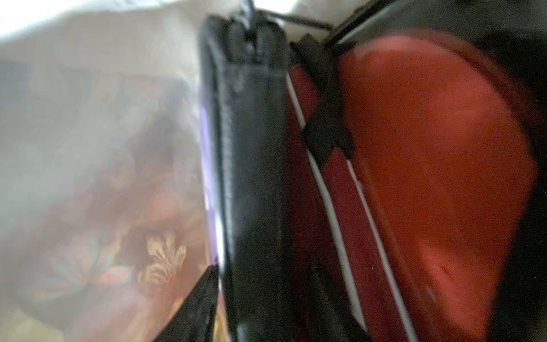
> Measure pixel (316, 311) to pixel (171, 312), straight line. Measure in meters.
Approx. 0.116 m.
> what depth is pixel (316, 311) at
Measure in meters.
Approx. 0.083 m.
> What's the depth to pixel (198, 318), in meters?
Approx. 0.069 m.
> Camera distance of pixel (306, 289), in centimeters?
Approx. 9.5 cm.
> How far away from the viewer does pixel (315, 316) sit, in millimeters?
Approx. 84 mm.
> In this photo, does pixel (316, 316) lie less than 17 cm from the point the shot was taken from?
Yep.
